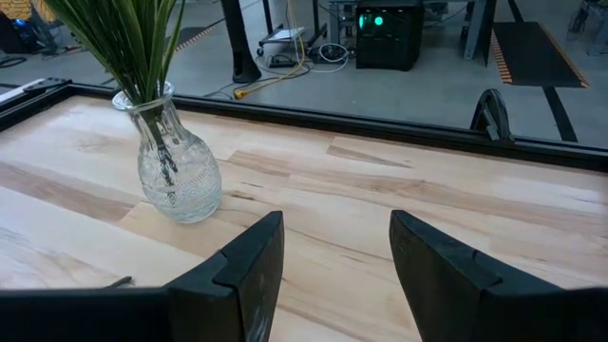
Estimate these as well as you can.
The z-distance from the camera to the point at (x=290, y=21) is 340.3 cm.
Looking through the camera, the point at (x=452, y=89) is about 233.8 cm away.
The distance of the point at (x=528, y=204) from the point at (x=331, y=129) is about 24.2 cm.
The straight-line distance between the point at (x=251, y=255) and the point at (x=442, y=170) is 32.2 cm.
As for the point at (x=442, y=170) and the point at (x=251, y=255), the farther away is the point at (x=442, y=170).
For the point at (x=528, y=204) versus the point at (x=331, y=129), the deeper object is the point at (x=331, y=129).
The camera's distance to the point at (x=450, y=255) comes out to 7.1 cm.
